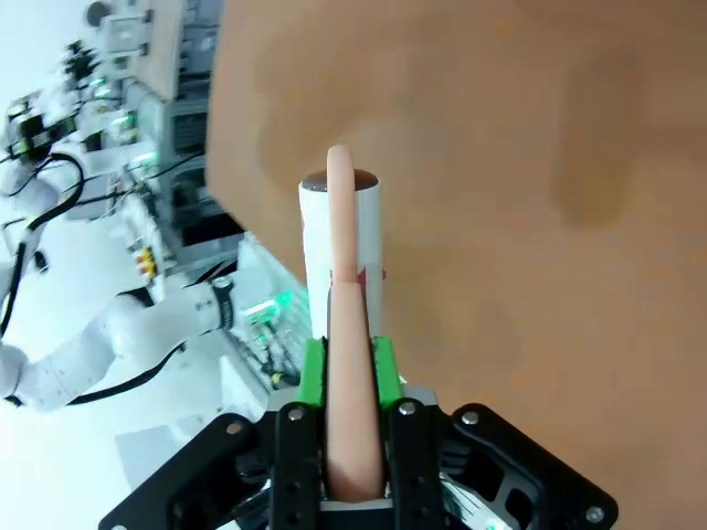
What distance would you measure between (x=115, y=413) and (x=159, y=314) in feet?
6.618

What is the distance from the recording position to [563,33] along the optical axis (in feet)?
0.857

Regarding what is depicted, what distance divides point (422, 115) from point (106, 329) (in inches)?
28.72

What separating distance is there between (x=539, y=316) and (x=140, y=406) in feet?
8.561

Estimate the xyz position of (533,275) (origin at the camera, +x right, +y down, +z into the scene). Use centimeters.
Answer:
(16.3, 0.3, 34.5)

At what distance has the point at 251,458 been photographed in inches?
3.76

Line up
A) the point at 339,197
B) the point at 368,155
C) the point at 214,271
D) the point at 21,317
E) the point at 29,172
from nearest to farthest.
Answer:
the point at 339,197, the point at 368,155, the point at 29,172, the point at 214,271, the point at 21,317

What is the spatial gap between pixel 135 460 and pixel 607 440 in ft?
8.014

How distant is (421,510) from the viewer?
0.074 meters

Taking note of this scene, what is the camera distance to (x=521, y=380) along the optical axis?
37.5 cm

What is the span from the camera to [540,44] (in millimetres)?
281

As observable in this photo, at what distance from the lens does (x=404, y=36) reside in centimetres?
38.9

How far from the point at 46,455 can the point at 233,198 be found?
7.981 feet

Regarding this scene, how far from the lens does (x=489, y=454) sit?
92 mm

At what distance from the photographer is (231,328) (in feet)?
2.839

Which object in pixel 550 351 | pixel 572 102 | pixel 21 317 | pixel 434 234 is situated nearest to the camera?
pixel 572 102

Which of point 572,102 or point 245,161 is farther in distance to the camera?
point 245,161

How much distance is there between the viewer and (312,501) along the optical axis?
75 mm

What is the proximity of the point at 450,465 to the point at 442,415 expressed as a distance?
0.59 inches

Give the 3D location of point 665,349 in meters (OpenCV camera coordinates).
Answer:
(0.254, 0.063, 0.255)

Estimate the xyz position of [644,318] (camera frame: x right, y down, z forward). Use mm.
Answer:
(237, 38, 268)

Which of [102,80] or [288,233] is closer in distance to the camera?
[288,233]

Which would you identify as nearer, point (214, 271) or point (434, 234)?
point (434, 234)
